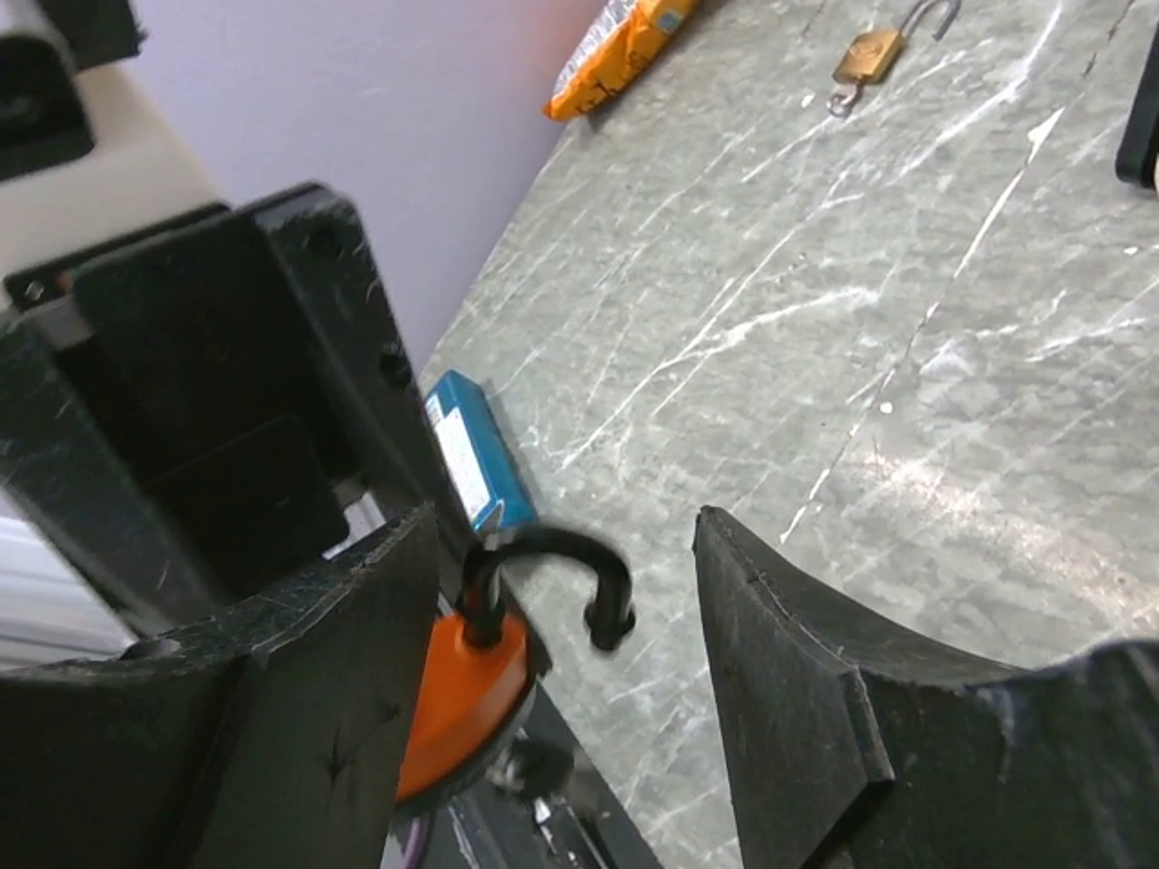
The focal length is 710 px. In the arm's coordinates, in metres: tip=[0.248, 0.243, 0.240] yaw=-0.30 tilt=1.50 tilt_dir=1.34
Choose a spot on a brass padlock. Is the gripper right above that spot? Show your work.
Brass padlock: at (875, 49)
Where the gripper would land: (988, 705)
Gap right in the picture ≈ 0.055 m (as if seen from straight overhead; perspective puts the point's pixel left of the landing spot)
Gap up in the picture ≈ 0.394 m
Picture right, in the arm's axes = (cos(yaw), sin(yaw)) = (cos(-0.30), sin(-0.30)) = (0.955, -0.296)
Picture up, in the arm's axes = (-sin(yaw), cos(yaw)) = (0.296, 0.955)
Move = gap right × picture right + gap up × picture up = 0.055 × (0.955, -0.296) + 0.394 × (0.296, 0.955) = (0.169, 0.360) m
Target = tip + move = (0.248, 0.243) + (0.169, 0.360) = (0.417, 0.603) m
Length of the move = √(0.169² + 0.360²) = 0.398 m
Lined up (within 0.02 m)? 0.398 ≥ 0.02, so no
